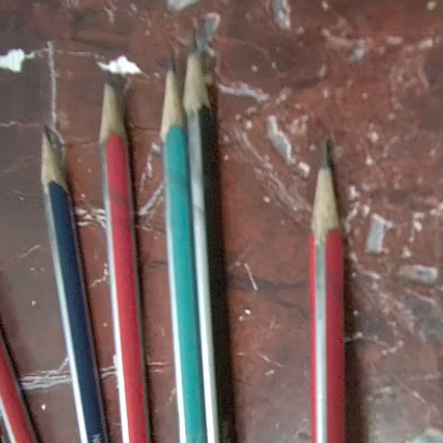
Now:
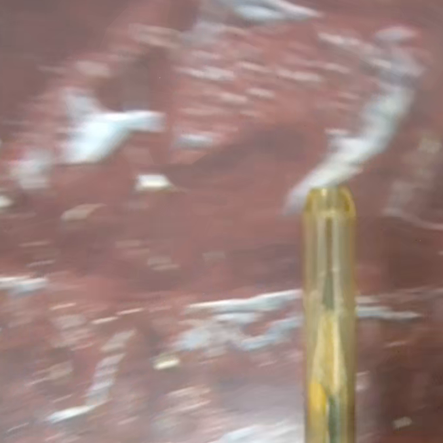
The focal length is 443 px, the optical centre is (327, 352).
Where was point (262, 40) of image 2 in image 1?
out of view
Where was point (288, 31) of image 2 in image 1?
out of view
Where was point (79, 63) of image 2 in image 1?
out of view
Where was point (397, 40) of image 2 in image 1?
out of view
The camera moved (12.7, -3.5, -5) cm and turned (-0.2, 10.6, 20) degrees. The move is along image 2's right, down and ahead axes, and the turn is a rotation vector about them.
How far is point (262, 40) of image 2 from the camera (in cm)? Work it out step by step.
Match in image 1: out of view, so can't triangulate
Estimated depth ≈ 9.4 cm
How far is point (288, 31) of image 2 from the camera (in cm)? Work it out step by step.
Match in image 1: out of view, so can't triangulate
Estimated depth ≈ 9.3 cm
